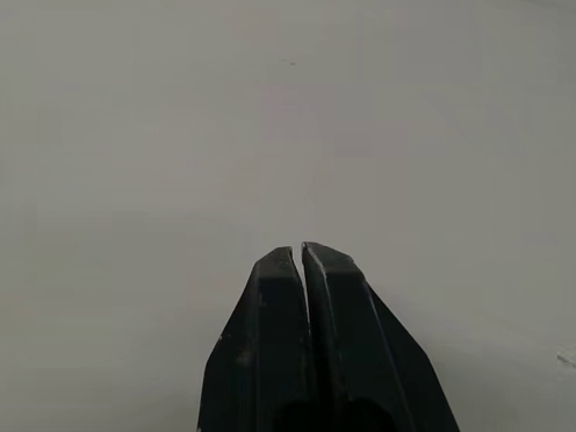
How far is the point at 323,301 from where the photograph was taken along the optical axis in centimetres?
7.3

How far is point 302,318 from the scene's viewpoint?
70 millimetres

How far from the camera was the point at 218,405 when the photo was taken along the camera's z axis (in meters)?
0.060

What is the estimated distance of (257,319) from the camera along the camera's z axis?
0.069 m

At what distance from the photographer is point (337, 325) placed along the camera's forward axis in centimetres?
6.8

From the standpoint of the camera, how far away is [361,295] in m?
0.072

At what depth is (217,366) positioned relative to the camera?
0.208ft

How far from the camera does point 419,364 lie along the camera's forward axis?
65mm

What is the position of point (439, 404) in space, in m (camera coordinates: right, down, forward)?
(0.020, 0.025, 0.062)

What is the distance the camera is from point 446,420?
0.060 m
